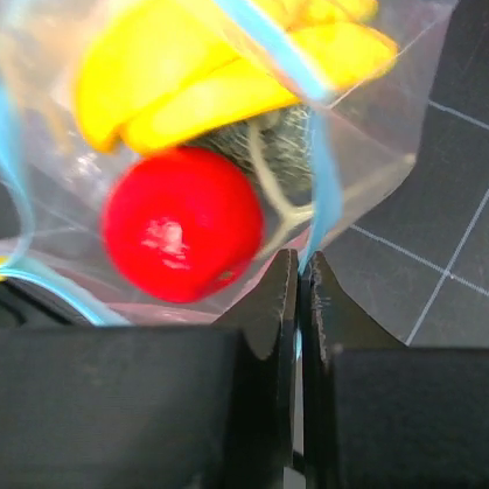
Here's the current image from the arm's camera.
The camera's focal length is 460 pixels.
[INFO] the small red round fruit at (183,225) z distance from camera: 0.20 m
[INFO] the small red round fruit at (183,225) - width: 0.07 m
